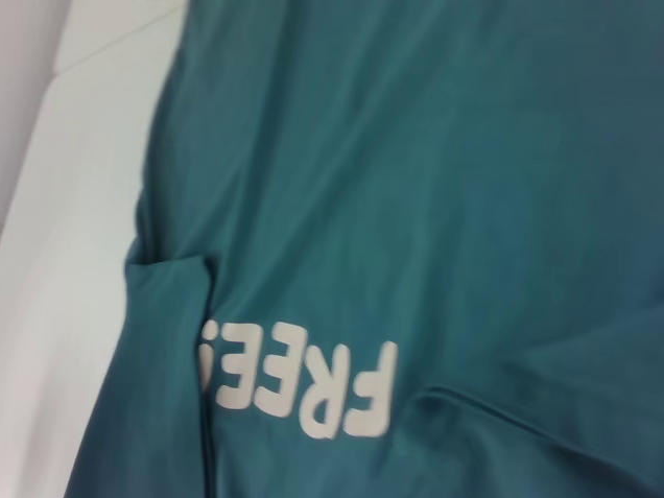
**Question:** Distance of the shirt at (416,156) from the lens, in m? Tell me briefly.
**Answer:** Around 0.337 metres.

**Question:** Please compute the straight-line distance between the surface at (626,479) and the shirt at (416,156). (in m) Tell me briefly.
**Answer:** Around 0.184 metres, point to point.

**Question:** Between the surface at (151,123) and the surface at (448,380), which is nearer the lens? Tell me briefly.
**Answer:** The surface at (448,380) is nearer the lens.

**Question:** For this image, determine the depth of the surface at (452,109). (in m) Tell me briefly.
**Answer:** Somewhere near 0.329 metres.

